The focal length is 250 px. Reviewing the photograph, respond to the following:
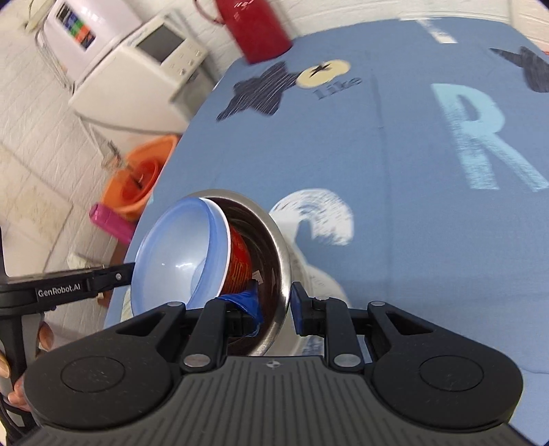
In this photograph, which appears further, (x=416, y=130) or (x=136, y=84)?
(x=136, y=84)

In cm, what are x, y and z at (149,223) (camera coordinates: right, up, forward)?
(-21.9, 0.1, 41.3)

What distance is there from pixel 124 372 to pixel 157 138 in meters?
0.862

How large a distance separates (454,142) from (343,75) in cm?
24.6

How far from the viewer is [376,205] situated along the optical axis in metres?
0.247

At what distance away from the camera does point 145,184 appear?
76.4cm

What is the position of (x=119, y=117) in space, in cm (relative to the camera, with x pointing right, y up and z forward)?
(-51.4, 35.1, 68.4)

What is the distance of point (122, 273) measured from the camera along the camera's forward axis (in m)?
0.159

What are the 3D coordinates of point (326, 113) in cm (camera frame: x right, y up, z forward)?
(7.8, 16.6, 35.4)

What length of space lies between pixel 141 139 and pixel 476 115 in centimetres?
92.1

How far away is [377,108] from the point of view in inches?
12.32

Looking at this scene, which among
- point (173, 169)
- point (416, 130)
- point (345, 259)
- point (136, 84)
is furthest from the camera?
point (136, 84)

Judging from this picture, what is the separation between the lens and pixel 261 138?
38.8 cm

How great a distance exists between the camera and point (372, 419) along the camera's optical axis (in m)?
0.037

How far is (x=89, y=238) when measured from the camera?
2.661 ft

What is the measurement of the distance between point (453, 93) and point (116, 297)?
0.621 meters

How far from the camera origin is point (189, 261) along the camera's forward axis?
174 millimetres

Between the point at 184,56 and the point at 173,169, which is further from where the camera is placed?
the point at 184,56

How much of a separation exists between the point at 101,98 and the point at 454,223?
0.916 m

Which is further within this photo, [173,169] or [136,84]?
[136,84]

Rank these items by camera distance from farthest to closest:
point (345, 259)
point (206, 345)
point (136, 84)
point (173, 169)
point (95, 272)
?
point (136, 84) > point (173, 169) > point (345, 259) > point (95, 272) > point (206, 345)

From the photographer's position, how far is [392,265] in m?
0.212

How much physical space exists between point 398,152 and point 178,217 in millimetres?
244
